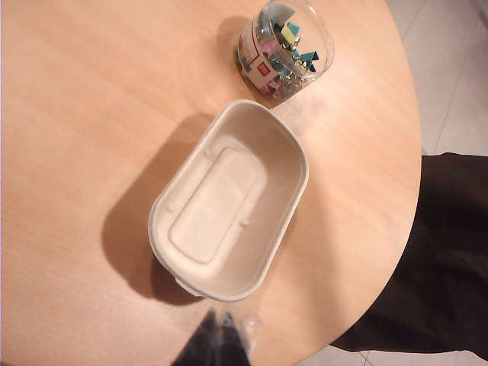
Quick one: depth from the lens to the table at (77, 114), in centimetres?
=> 29.1 centimetres
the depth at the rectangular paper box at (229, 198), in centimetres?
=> 35.0 centimetres
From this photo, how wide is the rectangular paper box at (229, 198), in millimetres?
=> 110 millimetres
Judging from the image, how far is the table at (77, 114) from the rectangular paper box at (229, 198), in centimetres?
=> 15.5 centimetres
